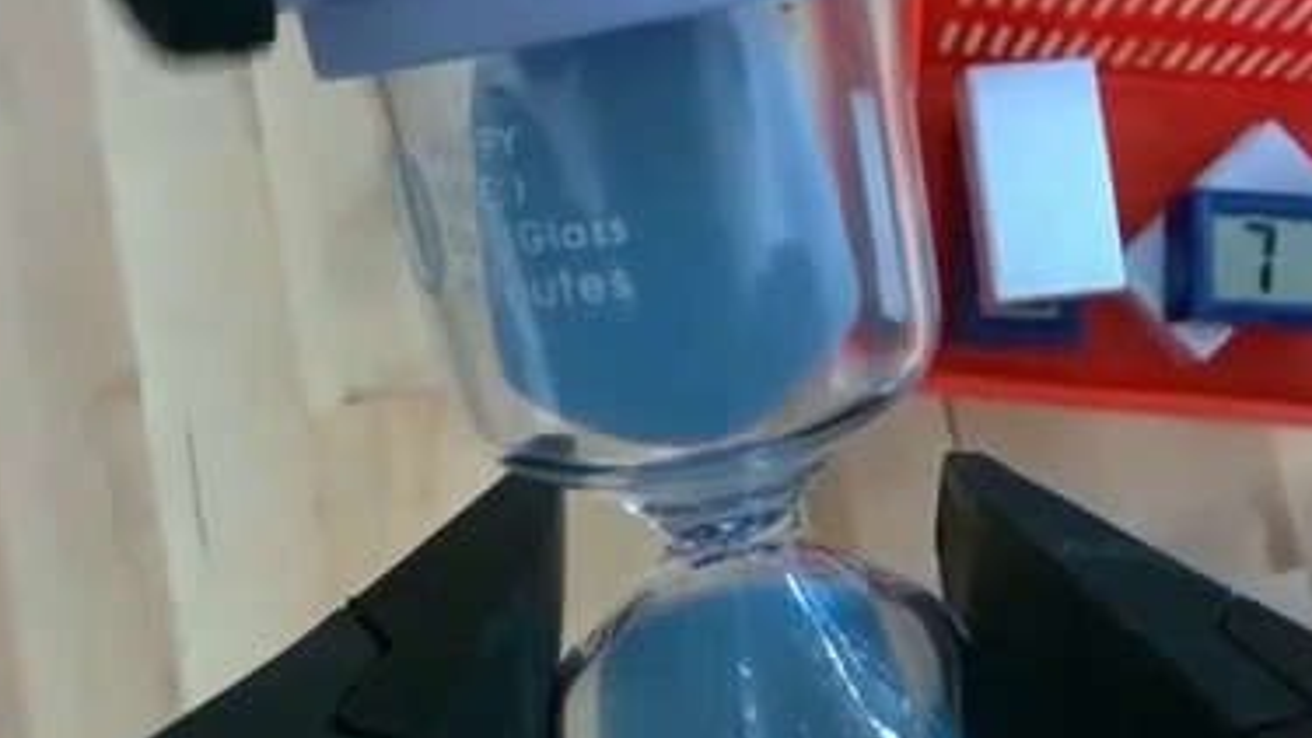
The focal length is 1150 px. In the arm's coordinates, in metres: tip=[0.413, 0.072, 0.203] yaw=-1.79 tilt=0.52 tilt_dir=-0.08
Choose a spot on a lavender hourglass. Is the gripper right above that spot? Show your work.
Lavender hourglass: pixel (642, 124)
Spot straight below the gripper: (775, 520)
Error right in the picture ~ -0.008 m
Error up in the picture ~ 0.023 m
Picture right, in the arm's axes = (cos(yaw), sin(yaw)) = (cos(-1.79), sin(-1.79)) = (-0.217, -0.976)
Picture up, in the arm's axes = (-sin(yaw), cos(yaw)) = (0.976, -0.217)
Move = error right * picture right + error up * picture up = -0.008 * (-0.217, -0.976) + 0.023 * (0.976, -0.217) = (0.024, 0.003) m
New position = tip + move = (0.413, 0.072) + (0.024, 0.003) = (0.437, 0.075) m
Distance to move = sqrt(0.024**2 + 0.003**2) = 0.024 m
Lined up (within 0.02 m)? 0.024 >= 0.02, so no
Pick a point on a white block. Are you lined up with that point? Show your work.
White block: pixel (1051, 180)
Spot straight below the gripper: (775, 520)
Error right in the picture ~ 0.074 m
Error up in the picture ~ 0.085 m
Picture right, in the arm's axes = (cos(yaw), sin(yaw)) = (cos(-1.79), sin(-1.79)) = (-0.217, -0.976)
Picture up, in the arm's axes = (-sin(yaw), cos(yaw)) = (0.976, -0.217)
Move = error right * picture right + error up * picture up = 0.074 * (-0.217, -0.976) + 0.085 * (0.976, -0.217) = (0.067, -0.091) m
New position = tip + move = (0.413, 0.072) + (0.067, -0.091) = (0.480, -0.019) m
Distance to move = sqrt(0.067**2 + (-0.091)**2) = 0.113 m
Lined up (within 0.02 m)? 0.113 >= 0.02, so no
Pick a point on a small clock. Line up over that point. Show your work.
Small clock: pixel (1289, 260)
Spot straight below the gripper: (775, 520)
Error right in the picture ~ 0.136 m
Error up in the picture ~ 0.065 m
Picture right, in the arm's axes = (cos(yaw), sin(yaw)) = (cos(-1.79), sin(-1.79)) = (-0.217, -0.976)
Picture up, in the arm's axes = (-sin(yaw), cos(yaw)) = (0.976, -0.217)
Move = error right * picture right + error up * picture up = 0.136 * (-0.217, -0.976) + 0.065 * (0.976, -0.217) = (0.034, -0.147) m
New position = tip + move = (0.413, 0.072) + (0.034, -0.147) = (0.447, -0.075) m
Distance to move = sqrt(0.034**2 + (-0.147)**2) = 0.151 m
Lined up before moving (within 0.02 m)? 0.151 >= 0.02, so no
